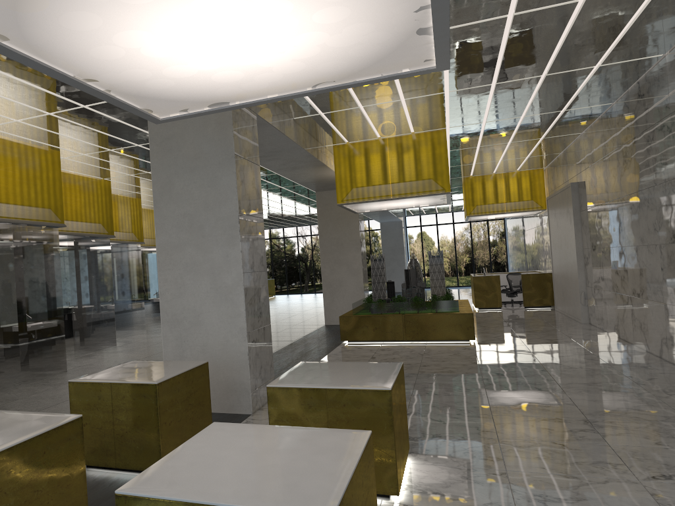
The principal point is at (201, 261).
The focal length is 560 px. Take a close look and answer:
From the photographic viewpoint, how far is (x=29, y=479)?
4573 millimetres

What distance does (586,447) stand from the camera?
268 inches

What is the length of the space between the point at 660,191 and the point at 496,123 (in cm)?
465

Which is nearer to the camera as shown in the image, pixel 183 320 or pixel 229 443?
pixel 229 443

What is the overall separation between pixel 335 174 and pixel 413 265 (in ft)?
18.3

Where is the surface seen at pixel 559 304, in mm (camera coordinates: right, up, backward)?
(13923, -1652, -21859)

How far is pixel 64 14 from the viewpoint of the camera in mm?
3678

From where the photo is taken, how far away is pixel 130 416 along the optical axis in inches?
266

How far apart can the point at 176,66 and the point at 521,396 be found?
8240 mm

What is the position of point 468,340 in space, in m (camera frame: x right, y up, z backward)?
(7.50, -2.23, -15.79)

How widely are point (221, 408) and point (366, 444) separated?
5841 millimetres

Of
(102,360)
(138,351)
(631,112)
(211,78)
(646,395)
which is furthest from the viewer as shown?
(138,351)

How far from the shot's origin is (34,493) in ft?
15.1

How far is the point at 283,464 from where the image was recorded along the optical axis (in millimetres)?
3588

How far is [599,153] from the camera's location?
1536cm

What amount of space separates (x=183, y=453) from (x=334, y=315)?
761 inches

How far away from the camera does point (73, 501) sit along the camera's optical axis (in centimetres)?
506

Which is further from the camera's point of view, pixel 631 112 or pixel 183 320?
pixel 631 112

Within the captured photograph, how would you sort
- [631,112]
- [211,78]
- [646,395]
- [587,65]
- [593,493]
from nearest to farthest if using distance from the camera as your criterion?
[211,78] < [593,493] < [646,395] < [587,65] < [631,112]

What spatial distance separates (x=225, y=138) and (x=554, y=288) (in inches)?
759

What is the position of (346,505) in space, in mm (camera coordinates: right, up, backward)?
(808, -1364, -3143)

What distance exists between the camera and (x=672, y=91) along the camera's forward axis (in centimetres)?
1024

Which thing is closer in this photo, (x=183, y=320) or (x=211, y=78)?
(x=211, y=78)
